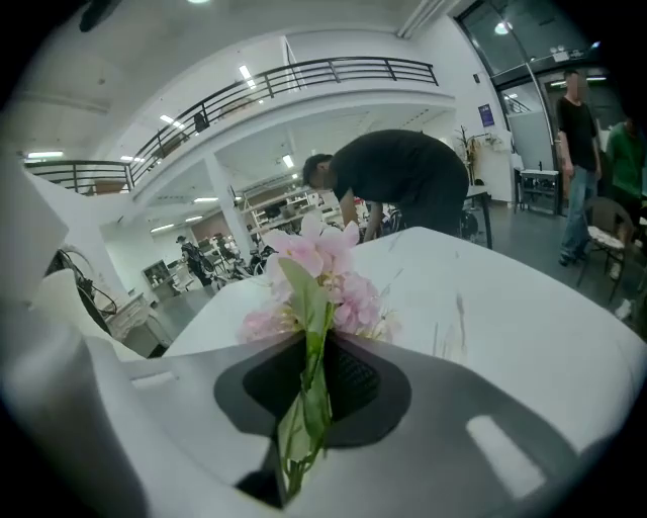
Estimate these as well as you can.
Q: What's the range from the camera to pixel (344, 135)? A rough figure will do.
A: 347 cm
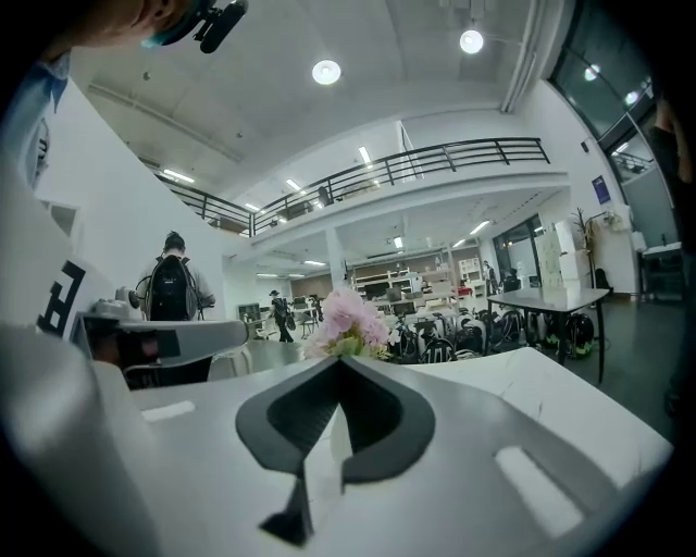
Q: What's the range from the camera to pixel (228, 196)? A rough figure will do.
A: 501 cm
